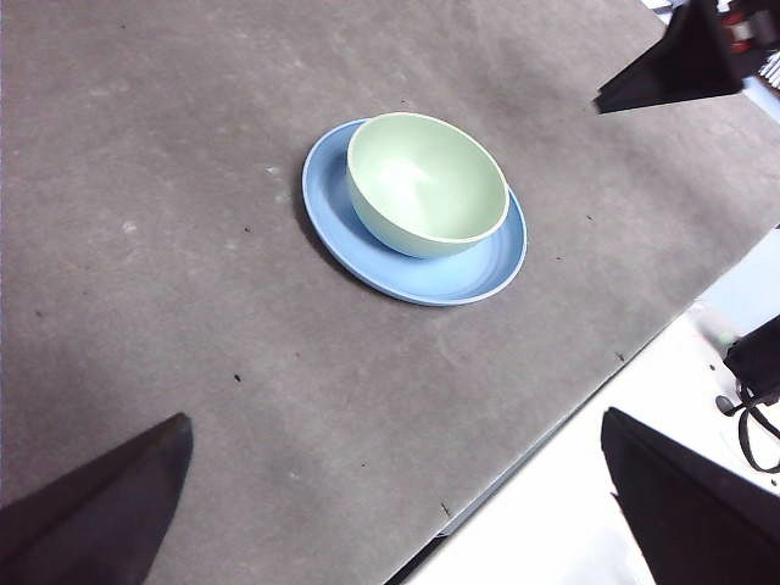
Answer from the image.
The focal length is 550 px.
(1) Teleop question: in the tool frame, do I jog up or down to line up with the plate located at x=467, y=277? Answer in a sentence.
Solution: You'd move down.
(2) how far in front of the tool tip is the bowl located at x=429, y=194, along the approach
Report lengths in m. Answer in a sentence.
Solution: I'd say 0.398 m.
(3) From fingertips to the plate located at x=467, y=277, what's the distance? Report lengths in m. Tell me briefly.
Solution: Close to 0.348 m.
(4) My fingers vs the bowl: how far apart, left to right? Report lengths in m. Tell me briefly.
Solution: Approximately 0.027 m to the right.
